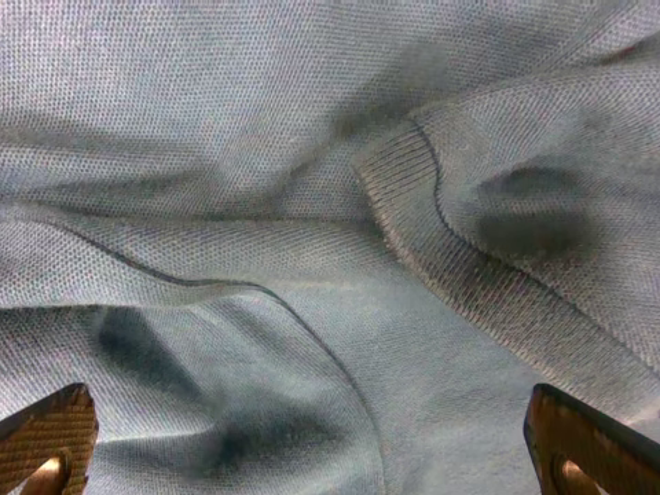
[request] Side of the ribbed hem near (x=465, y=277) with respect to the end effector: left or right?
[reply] right
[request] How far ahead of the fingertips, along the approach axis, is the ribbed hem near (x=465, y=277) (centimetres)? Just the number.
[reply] 3.3
